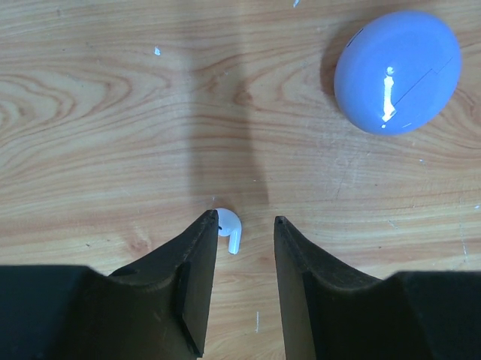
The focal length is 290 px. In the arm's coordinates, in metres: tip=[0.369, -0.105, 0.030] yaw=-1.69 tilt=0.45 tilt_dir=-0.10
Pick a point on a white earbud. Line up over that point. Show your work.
White earbud: at (229, 223)
Spot straight below the gripper: (244, 202)
Gap right in the image ≈ -0.009 m
Gap up in the image ≈ -0.012 m
Image right, in the arm's axes = (cos(yaw), sin(yaw)) = (cos(-1.69), sin(-1.69)) = (-0.119, -0.993)
Image up, in the arm's axes = (-sin(yaw), cos(yaw)) = (0.993, -0.119)
Move = gap right × image right + gap up × image up = -0.009 × (-0.119, -0.993) + (-0.012) × (0.993, -0.119) = (-0.011, 0.010) m
Goal = tip + move = (0.369, -0.105) + (-0.011, 0.010) = (0.358, -0.095) m
Distance to move = √((-0.011)² + 0.010²) = 0.015 m
Already lined up (within 0.02 m)? 0.015 < 0.02, so yes
